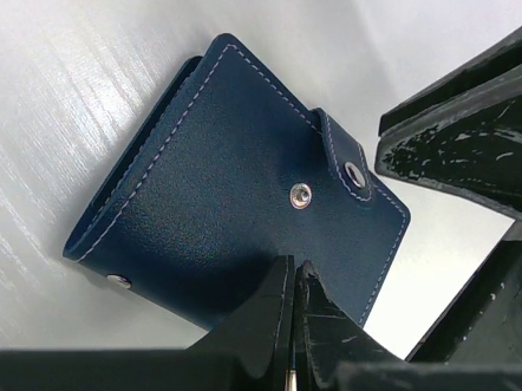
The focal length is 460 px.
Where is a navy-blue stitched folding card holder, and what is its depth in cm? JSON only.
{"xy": [234, 177], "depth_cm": 14.1}
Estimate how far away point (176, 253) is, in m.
0.13
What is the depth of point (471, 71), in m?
0.13
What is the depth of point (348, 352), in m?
0.08
